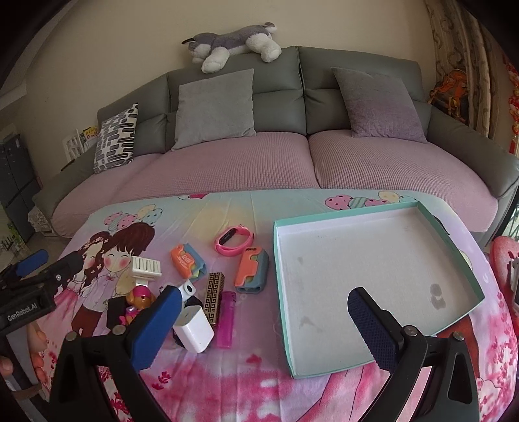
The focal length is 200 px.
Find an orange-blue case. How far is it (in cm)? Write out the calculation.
Pixel: (251, 271)
Endpoints: (239, 266), (267, 274)
Size in the image = sqrt((267 - 239)^2 + (274 - 266)^2) = 29 px
Actual size: about 4.1 cm
Distance = focal length * actual size / size in the image = 200 * 4.1 / 29 = 28.3 cm
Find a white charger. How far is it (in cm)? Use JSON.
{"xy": [194, 328], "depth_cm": 18.8}
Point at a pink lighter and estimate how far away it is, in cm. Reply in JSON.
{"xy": [226, 319], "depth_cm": 23.2}
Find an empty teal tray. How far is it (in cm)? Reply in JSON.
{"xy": [282, 291], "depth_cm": 23.3}
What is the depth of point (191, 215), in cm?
41.2
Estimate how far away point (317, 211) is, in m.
0.37
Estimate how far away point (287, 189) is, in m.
0.45
